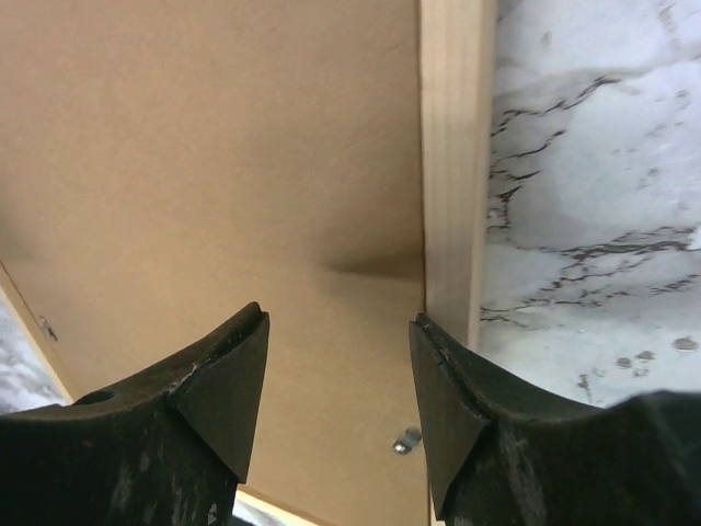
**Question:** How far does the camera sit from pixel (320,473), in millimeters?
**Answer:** 253 mm.

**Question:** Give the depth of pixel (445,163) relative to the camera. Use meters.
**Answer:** 0.127 m.

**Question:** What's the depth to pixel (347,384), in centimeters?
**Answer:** 20.0 cm.

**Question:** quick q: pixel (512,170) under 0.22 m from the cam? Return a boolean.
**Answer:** True

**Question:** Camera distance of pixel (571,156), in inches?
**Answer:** 4.7 in.

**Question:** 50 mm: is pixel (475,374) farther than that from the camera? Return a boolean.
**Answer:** True

